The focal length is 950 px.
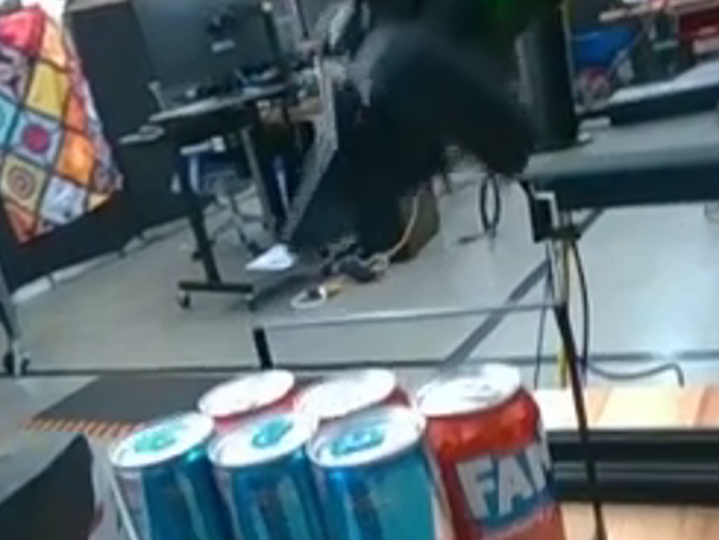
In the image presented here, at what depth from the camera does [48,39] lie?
5.463 metres

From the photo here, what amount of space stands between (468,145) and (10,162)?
5459mm

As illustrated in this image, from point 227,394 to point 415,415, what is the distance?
14.1 cm

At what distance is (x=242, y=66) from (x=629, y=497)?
399.3 centimetres

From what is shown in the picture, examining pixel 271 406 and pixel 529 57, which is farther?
pixel 529 57

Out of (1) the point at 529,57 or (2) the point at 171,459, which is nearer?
(2) the point at 171,459

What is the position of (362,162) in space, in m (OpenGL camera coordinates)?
(0.001, 0.042, -0.376)

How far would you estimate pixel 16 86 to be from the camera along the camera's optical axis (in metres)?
5.379

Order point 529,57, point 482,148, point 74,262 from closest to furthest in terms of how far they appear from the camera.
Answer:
point 482,148 → point 529,57 → point 74,262

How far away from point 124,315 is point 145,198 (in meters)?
1.364

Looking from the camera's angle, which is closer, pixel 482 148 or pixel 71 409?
pixel 482 148

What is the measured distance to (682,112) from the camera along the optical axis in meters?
1.117

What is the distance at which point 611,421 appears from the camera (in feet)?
2.392

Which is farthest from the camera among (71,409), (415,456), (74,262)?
(74,262)

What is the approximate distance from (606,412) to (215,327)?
3524mm

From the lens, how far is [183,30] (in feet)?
14.203

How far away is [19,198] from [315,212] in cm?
536.3

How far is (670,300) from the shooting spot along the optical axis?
331.5cm

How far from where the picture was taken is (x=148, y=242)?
19.758 feet

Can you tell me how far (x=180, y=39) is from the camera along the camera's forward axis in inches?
170.79

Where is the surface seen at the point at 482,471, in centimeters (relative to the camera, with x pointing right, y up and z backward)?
(5.6, -9.2, -42.9)

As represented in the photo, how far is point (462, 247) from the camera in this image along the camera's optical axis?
4.546 m

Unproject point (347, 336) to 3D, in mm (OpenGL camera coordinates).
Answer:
(-48, -263, -3747)
